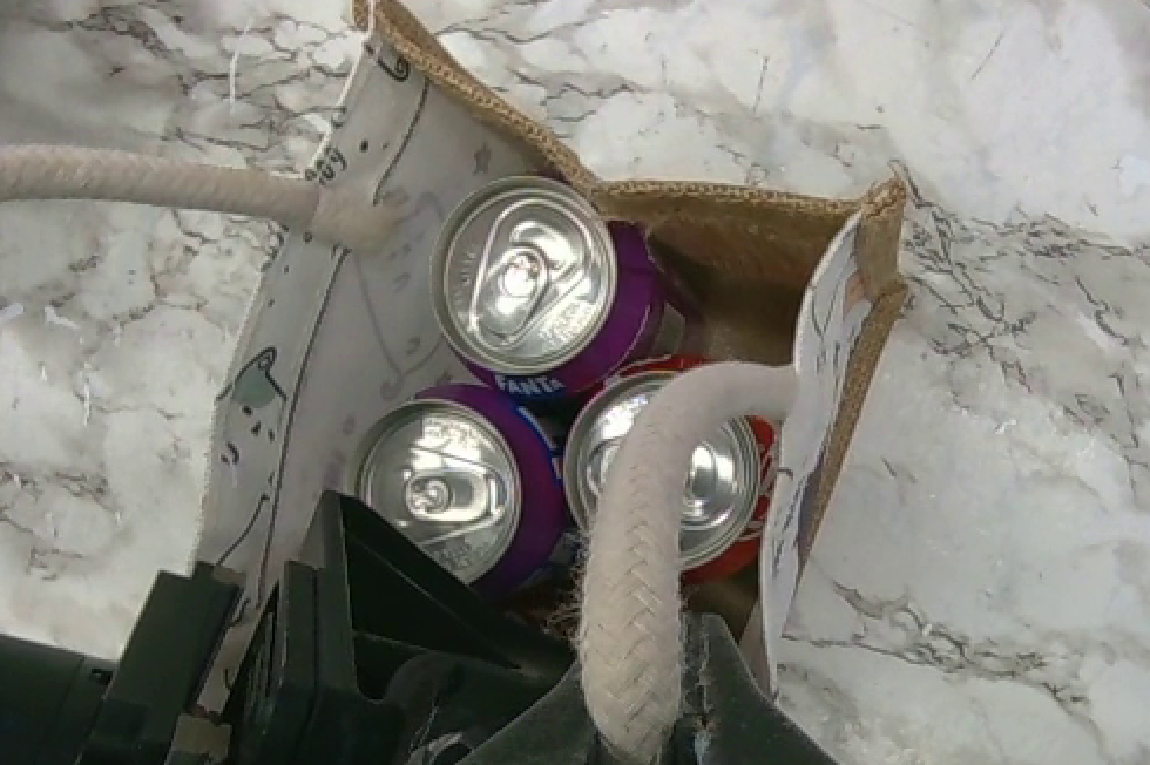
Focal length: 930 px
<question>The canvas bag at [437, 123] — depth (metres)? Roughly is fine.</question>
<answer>0.23 m</answer>
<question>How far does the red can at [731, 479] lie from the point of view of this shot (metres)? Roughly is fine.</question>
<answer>0.24 m</answer>
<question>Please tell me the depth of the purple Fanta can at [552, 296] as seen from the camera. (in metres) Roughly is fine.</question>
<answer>0.25 m</answer>
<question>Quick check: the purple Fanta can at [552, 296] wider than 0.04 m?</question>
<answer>yes</answer>
